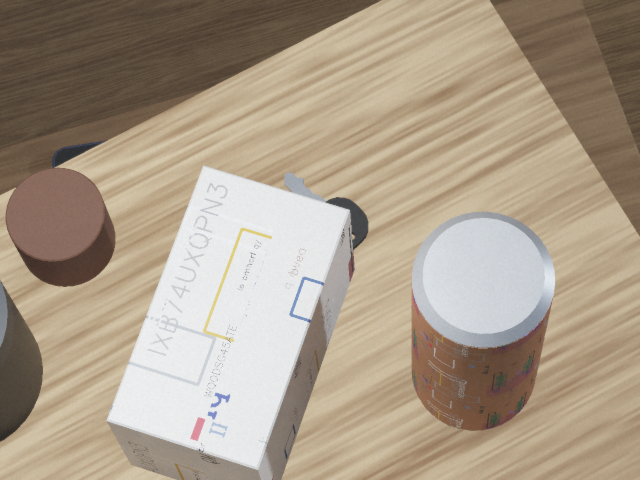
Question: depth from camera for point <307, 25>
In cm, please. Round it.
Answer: 219 cm.

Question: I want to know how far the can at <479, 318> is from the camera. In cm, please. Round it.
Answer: 76 cm.

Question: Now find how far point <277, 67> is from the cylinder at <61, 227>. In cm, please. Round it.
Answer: 13 cm.

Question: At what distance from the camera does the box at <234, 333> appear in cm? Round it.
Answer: 82 cm.

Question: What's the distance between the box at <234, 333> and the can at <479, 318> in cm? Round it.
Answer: 11 cm.

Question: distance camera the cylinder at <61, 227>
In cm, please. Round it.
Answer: 88 cm.

